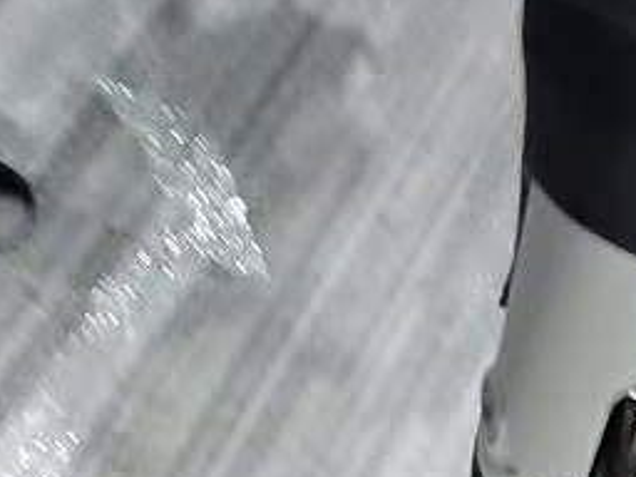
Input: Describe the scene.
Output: A grey surface with diagonal streaks fills most of the view, with a sparkling, whitish patch of short bright flecks on the left. A smooth pale grey and black part stands along the right edge. A bit of a dark curved shape shows at the left edge.
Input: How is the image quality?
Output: Blurry and low resolution
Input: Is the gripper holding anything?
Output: No held object can be seen in this view.
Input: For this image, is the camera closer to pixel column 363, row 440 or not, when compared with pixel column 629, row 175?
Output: No
